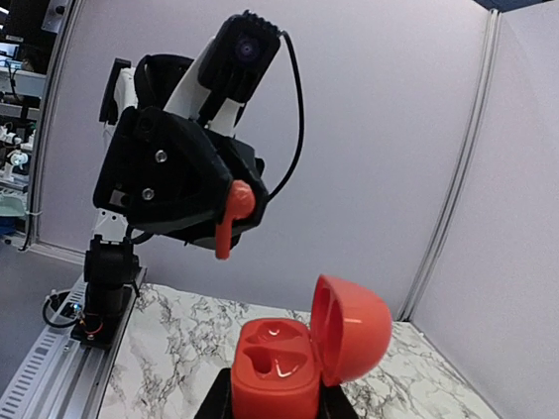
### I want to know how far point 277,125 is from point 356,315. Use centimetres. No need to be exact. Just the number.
69

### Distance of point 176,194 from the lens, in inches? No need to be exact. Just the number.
7

